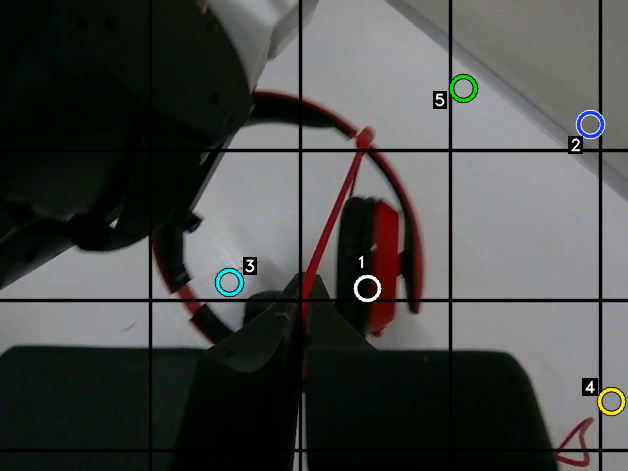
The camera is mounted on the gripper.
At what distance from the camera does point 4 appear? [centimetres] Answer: 35.3 centimeters
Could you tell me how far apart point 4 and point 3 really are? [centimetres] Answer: 38.4 centimeters
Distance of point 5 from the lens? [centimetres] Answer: 51.7 centimeters
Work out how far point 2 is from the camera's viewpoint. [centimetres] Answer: 47.3 centimeters
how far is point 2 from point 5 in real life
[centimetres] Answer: 16.0 centimeters
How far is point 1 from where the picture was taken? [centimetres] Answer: 23.0 centimeters
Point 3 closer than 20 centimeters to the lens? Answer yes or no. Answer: no
